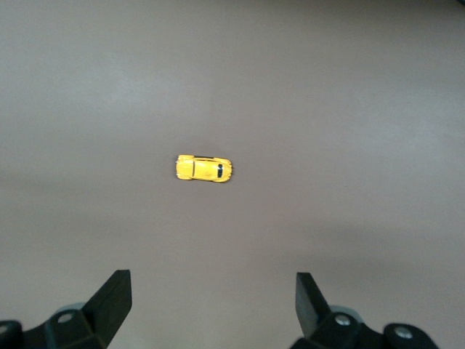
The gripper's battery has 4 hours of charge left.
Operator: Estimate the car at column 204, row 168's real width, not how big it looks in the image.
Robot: 4.4 centimeters
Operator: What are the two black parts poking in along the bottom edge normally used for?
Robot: They are gripper fingers, normally used for grasping and holding objects.
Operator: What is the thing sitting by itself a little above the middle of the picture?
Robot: A yellow toy car
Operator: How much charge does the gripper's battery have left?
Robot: The gripper's battery has 4 hours of charge left.
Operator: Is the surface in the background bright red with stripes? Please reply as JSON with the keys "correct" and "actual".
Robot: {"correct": false, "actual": "the surface is plain grey, with no stripes"}
